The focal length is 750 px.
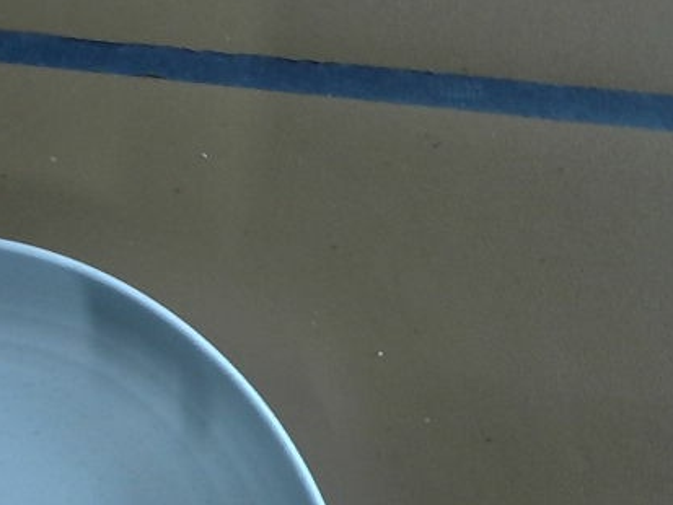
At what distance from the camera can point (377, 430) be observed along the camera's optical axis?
21.6 cm

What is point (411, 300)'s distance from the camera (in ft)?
0.70

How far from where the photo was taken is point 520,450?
0.21m

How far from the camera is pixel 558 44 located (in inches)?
8.33

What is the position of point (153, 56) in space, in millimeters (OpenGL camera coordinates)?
(-53, 57, -216)

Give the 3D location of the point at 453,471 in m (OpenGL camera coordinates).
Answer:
(0.032, -0.061, -0.215)

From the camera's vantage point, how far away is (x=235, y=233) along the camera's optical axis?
0.708 ft

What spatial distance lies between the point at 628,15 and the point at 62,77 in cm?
16.3

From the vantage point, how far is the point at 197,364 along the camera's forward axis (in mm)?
197

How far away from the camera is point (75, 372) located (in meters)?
0.21

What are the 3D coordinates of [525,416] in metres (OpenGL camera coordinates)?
(0.052, -0.045, -0.214)

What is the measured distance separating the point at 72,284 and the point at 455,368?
0.11 m

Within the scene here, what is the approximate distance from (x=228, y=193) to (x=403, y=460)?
9.0cm

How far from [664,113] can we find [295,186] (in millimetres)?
104

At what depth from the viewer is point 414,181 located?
214 mm

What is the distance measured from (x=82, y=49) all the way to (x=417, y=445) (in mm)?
150

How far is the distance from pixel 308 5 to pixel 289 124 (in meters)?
0.04

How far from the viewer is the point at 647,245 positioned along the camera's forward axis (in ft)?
0.69
